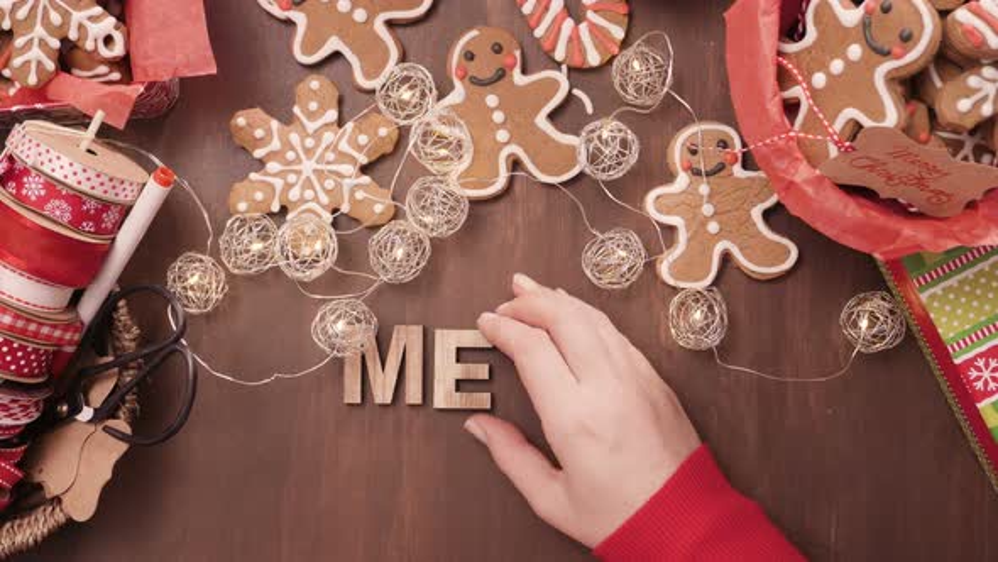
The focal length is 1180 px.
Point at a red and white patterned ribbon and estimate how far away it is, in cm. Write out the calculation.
Location: (71, 170)
Endpoints: (7, 141), (134, 200)
Apparent size = sqrt((134 - 7)^2 + (200 - 141)^2) = 140 px
Actual size: about 7.9 cm
Depth = focal length * actual size / apparent size = 1180 * 7.9 / 140 = 66.6 cm
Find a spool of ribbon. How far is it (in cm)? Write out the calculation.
Location: (76, 163)
Endpoints: (10, 132), (141, 190)
Apparent size = sqrt((141 - 10)^2 + (190 - 132)^2) = 143 px
Actual size: about 8.0 cm
Depth = focal length * actual size / apparent size = 1180 * 8.0 / 143 = 66.0 cm
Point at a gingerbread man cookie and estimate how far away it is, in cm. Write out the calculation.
Location: (506, 114)
Endpoints: (474, 29), (540, 180)
Apparent size = sqrt((540 - 474)^2 + (180 - 29)^2) = 165 px
Actual size: about 10.3 cm
Depth = focal length * actual size / apparent size = 1180 * 10.3 / 165 = 73.7 cm
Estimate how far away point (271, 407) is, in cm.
75.8
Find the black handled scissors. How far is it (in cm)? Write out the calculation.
Location: (124, 388)
Endpoints: (24, 439), (185, 319)
Apparent size = sqrt((185 - 24)^2 + (439 - 319)^2) = 201 px
Actual size: about 12.2 cm
Depth = focal length * actual size / apparent size = 1180 * 12.2 / 201 = 71.6 cm
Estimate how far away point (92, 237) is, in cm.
67.7
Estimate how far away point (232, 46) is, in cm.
76.1
